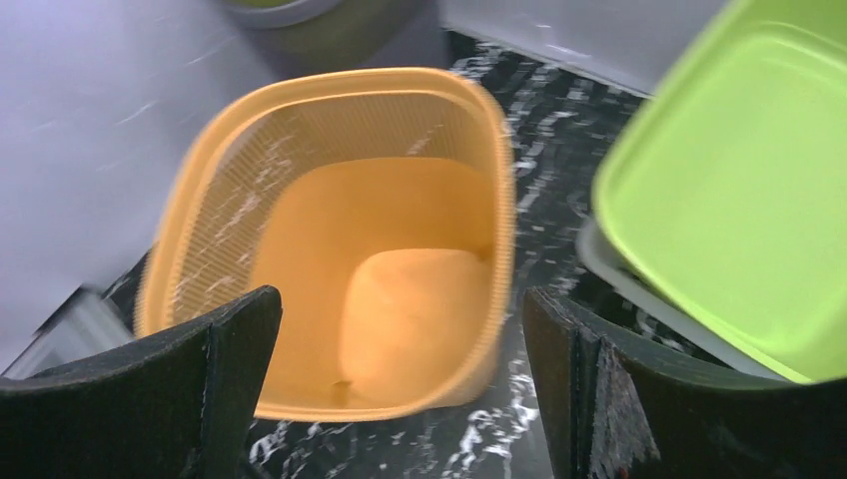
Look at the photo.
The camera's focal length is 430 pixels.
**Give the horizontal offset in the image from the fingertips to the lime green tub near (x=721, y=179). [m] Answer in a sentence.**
Centering the tool tip on the lime green tub near (x=721, y=179) calls for a sideways translation of 0.320 meters to the right.

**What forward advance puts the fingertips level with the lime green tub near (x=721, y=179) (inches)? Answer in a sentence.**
The forward distance from the fingertips along the approach axis to the lime green tub near (x=721, y=179) is 9.7 inches.

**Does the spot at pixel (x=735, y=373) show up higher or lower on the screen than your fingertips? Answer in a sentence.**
In the image, the spot at pixel (x=735, y=373) appears lower than the fingertips.

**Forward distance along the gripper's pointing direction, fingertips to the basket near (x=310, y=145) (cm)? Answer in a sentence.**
The gripper's remaining advance to be level with the basket near (x=310, y=145) is 24.2 centimeters.

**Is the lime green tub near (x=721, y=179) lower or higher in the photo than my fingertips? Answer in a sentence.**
The lime green tub near (x=721, y=179) is higher in the photo.

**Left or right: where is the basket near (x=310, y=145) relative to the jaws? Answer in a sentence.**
From the hand's current position, the basket near (x=310, y=145) is to the left.

